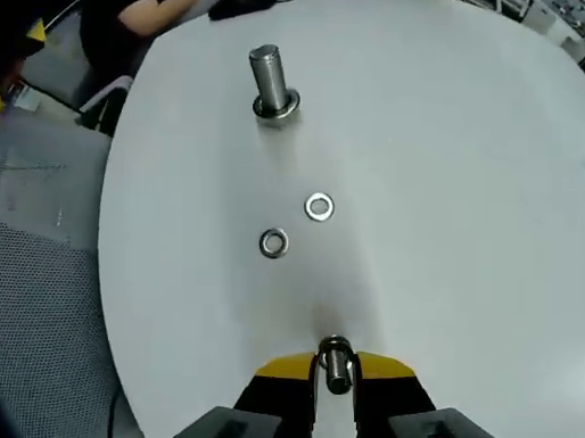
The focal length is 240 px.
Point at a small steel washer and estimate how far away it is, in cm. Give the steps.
Location: (316, 197)
Edge pixels: (305, 207), (334, 207)
Apparent size = 334 - 305 = 29 px
True size ≈ 1.9 cm
Depth = focal length * true size / apparent size = 240 * 1.9 / 29 = 15.7 cm
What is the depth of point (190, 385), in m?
0.135
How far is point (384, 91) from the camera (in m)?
0.177
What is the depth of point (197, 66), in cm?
19.3
